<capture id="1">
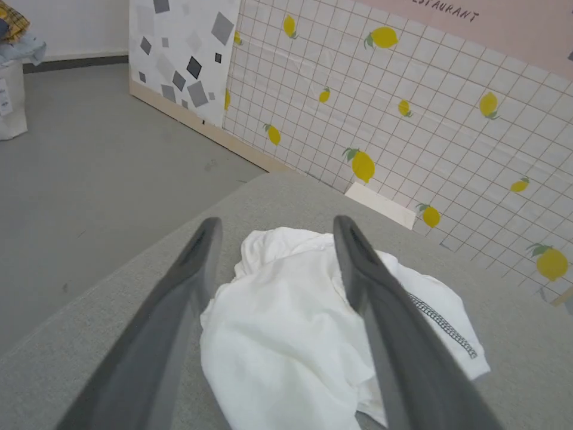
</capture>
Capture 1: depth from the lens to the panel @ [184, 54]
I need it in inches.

Estimated at 43.0 inches.

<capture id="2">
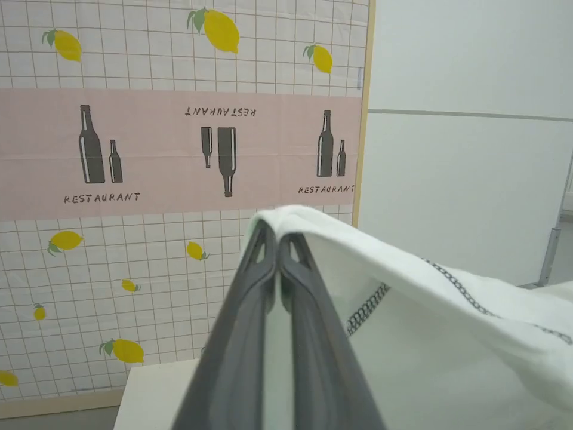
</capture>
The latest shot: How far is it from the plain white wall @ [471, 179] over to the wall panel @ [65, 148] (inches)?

Best guess: 55.5 inches.

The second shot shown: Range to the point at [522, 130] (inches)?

Close to 49.2 inches.

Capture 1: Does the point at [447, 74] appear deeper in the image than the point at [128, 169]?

no

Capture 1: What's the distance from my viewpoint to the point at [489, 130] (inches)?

Roughly 30.5 inches.

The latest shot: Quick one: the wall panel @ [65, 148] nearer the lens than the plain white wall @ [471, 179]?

yes

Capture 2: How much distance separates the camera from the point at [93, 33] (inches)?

23.2 inches.

